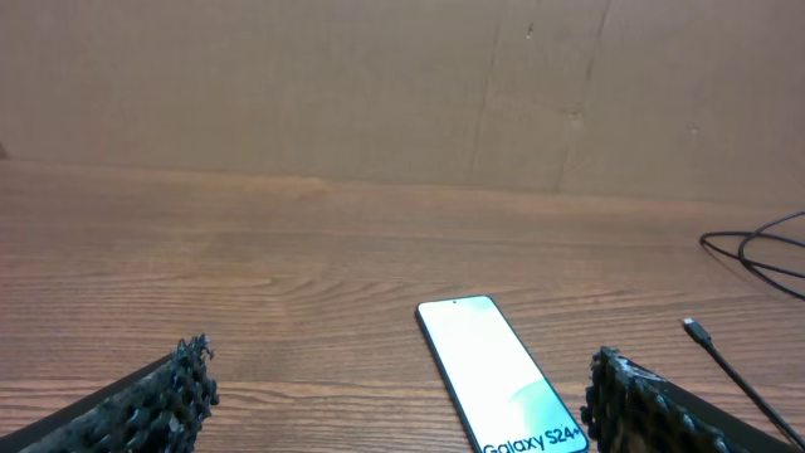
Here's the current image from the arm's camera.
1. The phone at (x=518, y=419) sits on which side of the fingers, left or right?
right
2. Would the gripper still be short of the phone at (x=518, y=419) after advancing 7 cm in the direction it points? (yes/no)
yes
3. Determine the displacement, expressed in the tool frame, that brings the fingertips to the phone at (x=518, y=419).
right: 7.8 cm, down: 16.5 cm and forward: 11.9 cm
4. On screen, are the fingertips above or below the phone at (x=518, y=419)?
above
